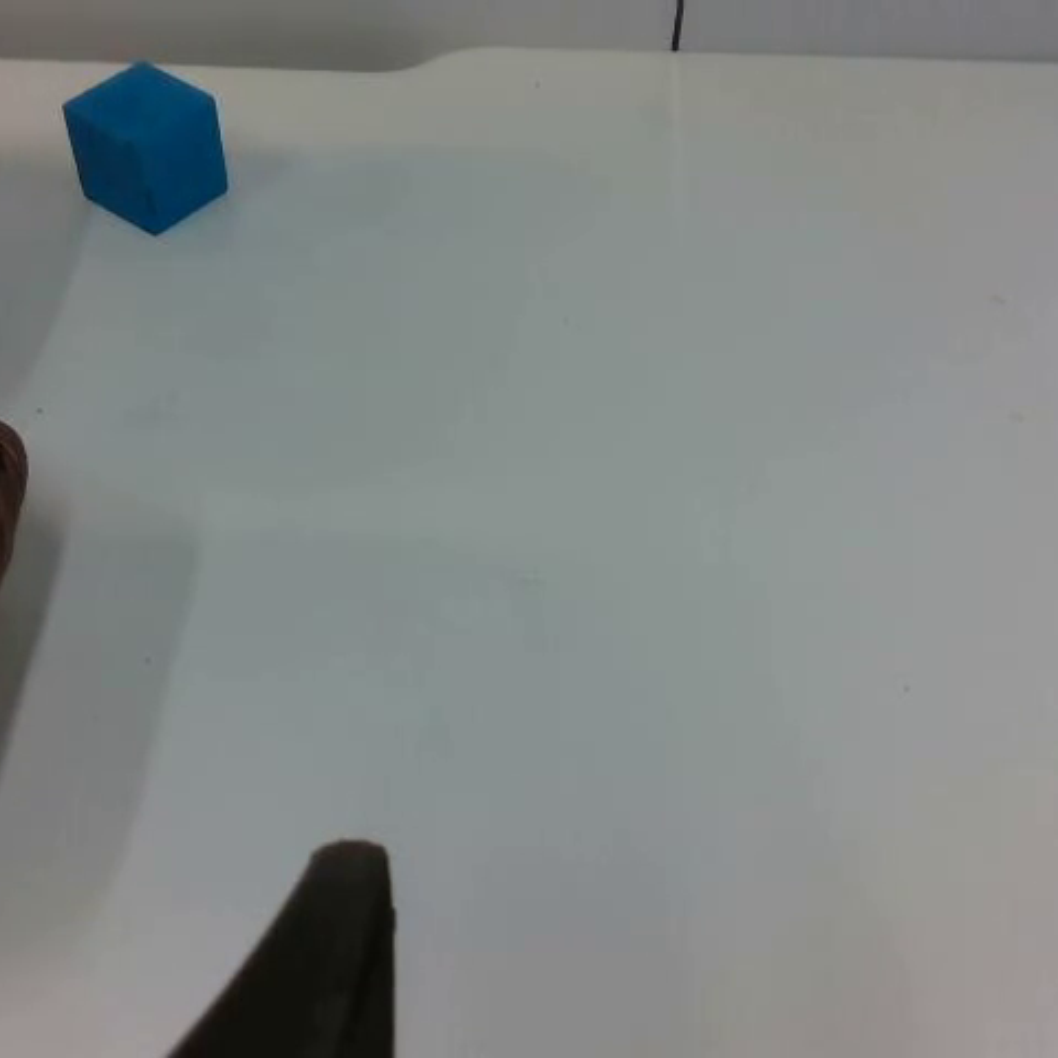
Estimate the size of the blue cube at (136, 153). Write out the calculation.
True size ≈ 7.4 cm
Opposite edges: (82, 184), (217, 109)
Size in the image = sqrt((217 - 82)^2 + (184 - 109)^2) = 154 px
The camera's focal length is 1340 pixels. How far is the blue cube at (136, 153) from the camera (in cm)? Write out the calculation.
Depth = focal length * true size / size in the image = 1340 * 7.4 / 154 = 64.4 cm
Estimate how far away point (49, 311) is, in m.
0.592
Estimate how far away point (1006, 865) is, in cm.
42.1
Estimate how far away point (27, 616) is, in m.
0.485
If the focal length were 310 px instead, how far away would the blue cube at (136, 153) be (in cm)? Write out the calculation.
Depth = focal length * true size / size in the image = 310 * 7.4 / 154 = 14.9 cm
